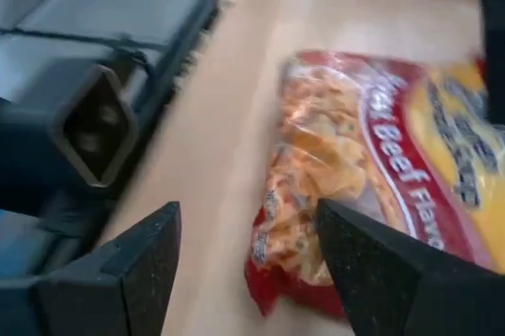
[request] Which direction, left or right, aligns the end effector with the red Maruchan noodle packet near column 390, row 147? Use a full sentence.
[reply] In the photo, the red Maruchan noodle packet near column 390, row 147 is found to the right of the gripper.
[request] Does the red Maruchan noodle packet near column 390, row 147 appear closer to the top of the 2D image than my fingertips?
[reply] Yes.
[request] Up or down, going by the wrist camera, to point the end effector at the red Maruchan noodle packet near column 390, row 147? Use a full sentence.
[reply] From the wrist cam's viewpoint, getting the tool on the red Maruchan noodle packet near column 390, row 147 means going up.
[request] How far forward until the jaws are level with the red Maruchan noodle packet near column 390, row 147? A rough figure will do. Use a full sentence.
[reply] The approach-axis offset between the TCP and the red Maruchan noodle packet near column 390, row 147 is 1 cm.
